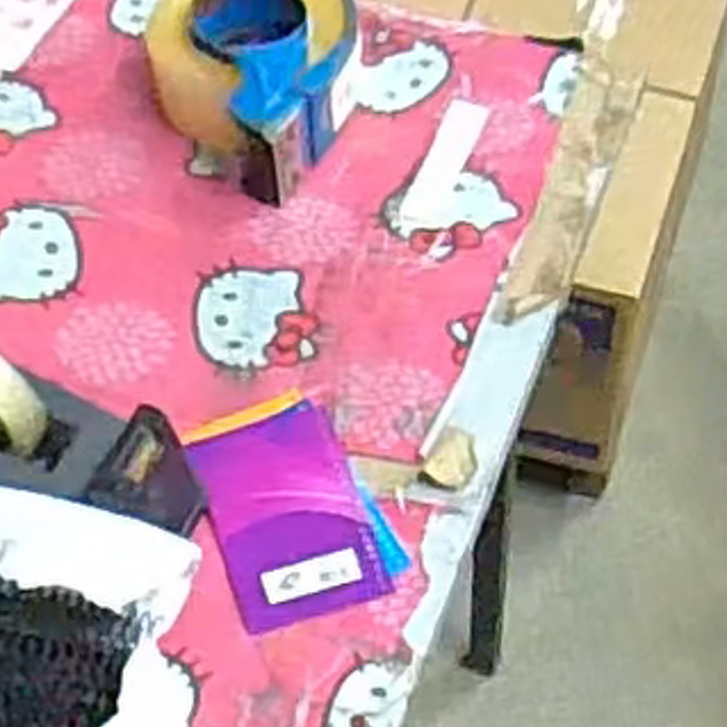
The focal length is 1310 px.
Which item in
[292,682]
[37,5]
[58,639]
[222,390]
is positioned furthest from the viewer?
[37,5]

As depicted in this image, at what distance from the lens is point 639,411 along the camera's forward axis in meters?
1.58

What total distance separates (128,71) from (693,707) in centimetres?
87.6

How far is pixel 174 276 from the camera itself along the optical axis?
846 mm

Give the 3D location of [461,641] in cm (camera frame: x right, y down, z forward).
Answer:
(10.5, 30.2, 140.6)

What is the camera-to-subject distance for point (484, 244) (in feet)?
2.80

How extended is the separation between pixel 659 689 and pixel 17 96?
0.89m

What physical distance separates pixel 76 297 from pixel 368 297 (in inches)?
6.94

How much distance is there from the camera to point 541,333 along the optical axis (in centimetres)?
80.8

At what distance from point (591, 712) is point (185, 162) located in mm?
783

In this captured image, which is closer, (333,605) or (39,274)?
(333,605)

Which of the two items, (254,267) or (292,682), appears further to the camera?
(254,267)

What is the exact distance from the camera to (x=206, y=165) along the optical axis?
892 mm

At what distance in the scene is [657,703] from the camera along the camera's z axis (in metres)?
1.39

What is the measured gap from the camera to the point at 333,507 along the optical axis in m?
0.73

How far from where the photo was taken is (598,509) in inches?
59.74

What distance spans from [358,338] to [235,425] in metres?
0.10

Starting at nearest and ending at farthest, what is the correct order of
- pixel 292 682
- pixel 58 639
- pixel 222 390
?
pixel 58 639 → pixel 292 682 → pixel 222 390

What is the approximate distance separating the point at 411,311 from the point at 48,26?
0.36m

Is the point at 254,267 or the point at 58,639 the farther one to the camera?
the point at 254,267

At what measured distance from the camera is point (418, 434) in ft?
2.50

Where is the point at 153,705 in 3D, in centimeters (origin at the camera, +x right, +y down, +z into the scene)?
(-9.9, 16.1, 61.7)

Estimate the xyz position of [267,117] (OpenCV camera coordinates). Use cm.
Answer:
(-5.6, -14.8, 85.2)
